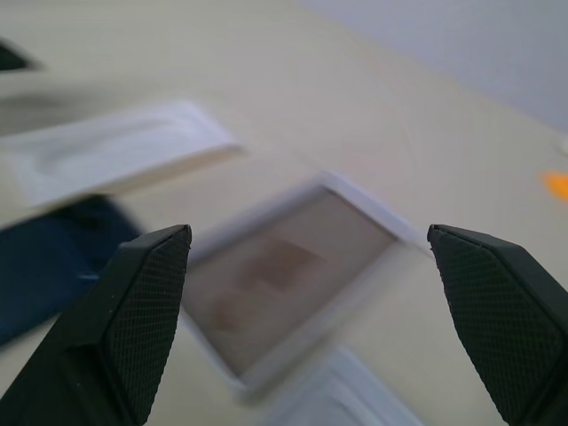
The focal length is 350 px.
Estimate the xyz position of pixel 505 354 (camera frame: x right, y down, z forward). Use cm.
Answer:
(4.5, 2.8, 6.9)

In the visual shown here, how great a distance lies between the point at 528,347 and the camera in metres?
0.063

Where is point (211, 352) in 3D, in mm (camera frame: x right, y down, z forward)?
(-35, 73, 183)

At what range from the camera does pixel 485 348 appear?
2.96 inches

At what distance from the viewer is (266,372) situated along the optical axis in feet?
0.597

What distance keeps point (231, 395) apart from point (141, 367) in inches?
4.67

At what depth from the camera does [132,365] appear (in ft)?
0.208

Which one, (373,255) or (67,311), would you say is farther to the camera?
(373,255)

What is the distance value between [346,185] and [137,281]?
26.7 centimetres

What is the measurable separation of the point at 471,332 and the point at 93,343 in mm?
78

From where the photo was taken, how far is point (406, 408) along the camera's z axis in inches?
6.78

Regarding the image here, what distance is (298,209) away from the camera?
283mm

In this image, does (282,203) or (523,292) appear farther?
(282,203)

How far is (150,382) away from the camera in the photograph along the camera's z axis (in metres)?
0.071

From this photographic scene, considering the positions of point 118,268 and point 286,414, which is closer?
point 118,268

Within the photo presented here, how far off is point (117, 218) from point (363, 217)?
188mm

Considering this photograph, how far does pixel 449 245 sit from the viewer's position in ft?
0.298

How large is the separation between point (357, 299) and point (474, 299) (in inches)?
5.83

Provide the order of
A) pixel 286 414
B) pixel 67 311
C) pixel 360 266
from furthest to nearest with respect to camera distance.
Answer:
pixel 360 266 > pixel 286 414 > pixel 67 311

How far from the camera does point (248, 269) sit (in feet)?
0.761

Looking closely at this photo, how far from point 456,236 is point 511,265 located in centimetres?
1.9

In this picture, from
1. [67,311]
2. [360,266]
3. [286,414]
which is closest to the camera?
[67,311]

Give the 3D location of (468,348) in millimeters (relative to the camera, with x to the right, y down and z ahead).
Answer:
(45, 32, 82)
